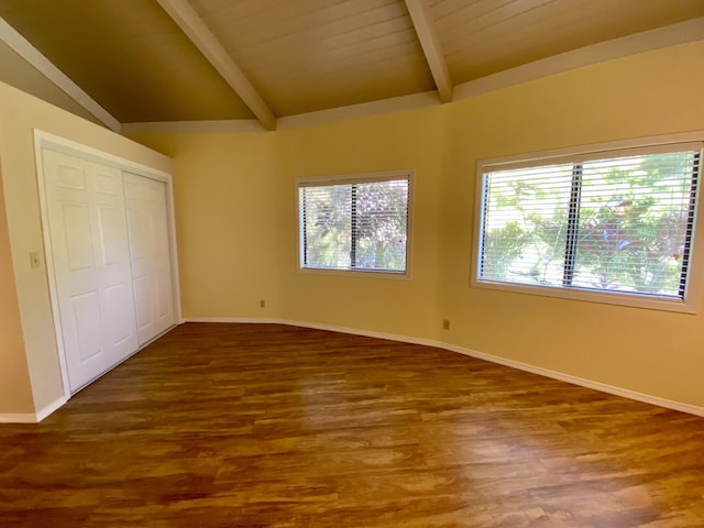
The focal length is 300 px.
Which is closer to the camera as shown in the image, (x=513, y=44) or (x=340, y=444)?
(x=340, y=444)

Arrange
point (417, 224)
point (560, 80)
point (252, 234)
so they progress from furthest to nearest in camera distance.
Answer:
1. point (252, 234)
2. point (417, 224)
3. point (560, 80)

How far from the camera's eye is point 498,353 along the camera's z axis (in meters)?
2.95

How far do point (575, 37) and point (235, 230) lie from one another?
12.9 ft

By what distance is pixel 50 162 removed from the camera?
220 centimetres

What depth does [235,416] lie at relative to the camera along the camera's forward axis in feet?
6.97

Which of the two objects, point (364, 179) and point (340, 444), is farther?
point (364, 179)

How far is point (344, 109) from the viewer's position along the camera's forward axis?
3.46 meters

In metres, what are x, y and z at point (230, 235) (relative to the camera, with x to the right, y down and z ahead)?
(-1.64, -0.38, 4.00)

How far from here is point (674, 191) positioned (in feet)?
7.01

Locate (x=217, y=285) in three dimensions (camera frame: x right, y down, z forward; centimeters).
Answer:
(-186, 30, 410)

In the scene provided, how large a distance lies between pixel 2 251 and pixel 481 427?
334 cm

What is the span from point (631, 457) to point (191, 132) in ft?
16.9

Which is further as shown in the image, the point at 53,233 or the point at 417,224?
the point at 417,224

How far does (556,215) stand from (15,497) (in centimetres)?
396

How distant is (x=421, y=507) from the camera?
1.44 m

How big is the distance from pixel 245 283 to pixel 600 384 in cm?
396

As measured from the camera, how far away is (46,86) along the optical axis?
2965mm

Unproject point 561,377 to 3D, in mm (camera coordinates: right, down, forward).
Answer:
(1864, 1013, 2639)

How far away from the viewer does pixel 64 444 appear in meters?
1.85

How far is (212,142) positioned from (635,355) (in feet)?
16.0

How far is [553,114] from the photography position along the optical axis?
248cm

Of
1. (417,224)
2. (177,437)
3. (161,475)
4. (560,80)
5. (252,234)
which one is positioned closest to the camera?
(161,475)
